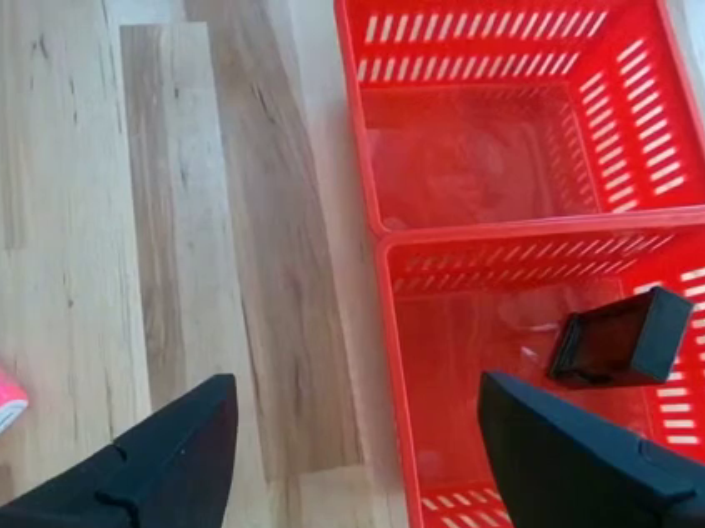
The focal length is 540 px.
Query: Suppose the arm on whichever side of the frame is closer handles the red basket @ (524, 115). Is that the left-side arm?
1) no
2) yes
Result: 1) no
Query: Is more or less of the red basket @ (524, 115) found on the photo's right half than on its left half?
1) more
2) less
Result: 1) more
